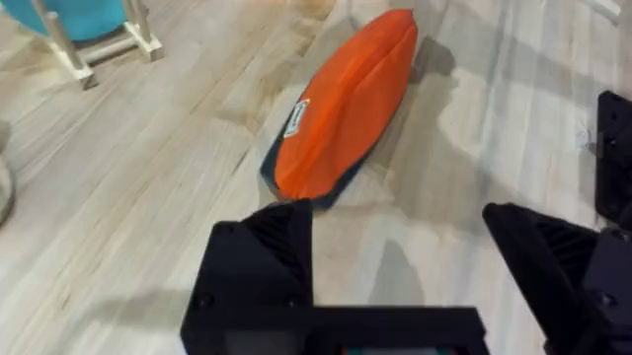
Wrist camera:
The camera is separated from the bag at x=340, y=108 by 278 millimeters.
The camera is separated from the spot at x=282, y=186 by 305 millimeters.
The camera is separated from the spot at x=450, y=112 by 425 millimeters.
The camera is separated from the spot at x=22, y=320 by 255 millimeters.
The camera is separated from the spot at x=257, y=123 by 358 millimeters.
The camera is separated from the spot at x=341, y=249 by 328 millimeters.
